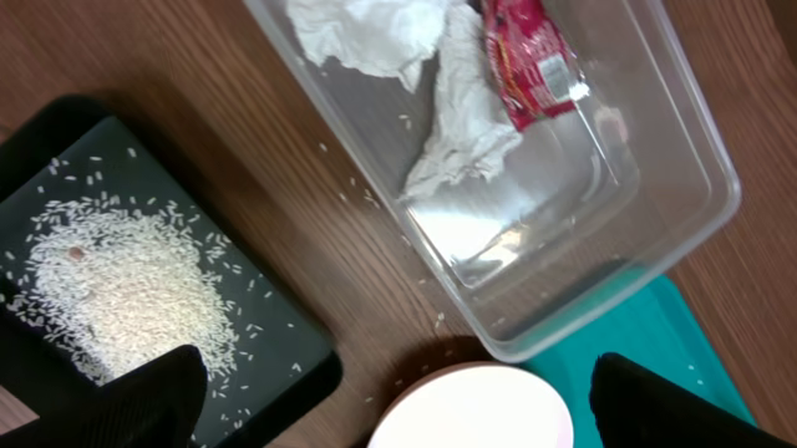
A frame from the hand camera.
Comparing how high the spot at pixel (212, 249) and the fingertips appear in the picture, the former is higher.
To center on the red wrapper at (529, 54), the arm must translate right.
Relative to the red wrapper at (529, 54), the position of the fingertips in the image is lower.
